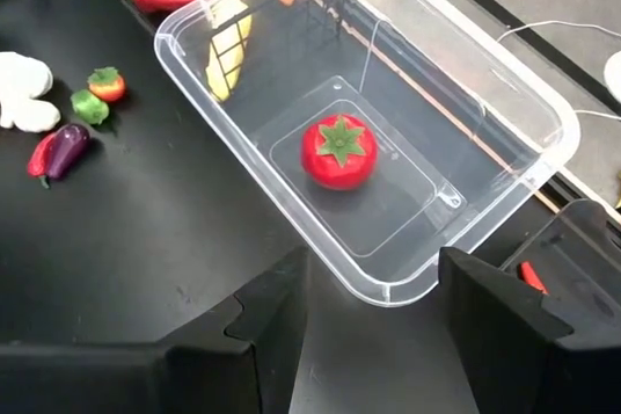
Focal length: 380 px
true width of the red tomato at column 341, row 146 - 0.07 m.
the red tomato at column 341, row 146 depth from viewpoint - 0.33 m.
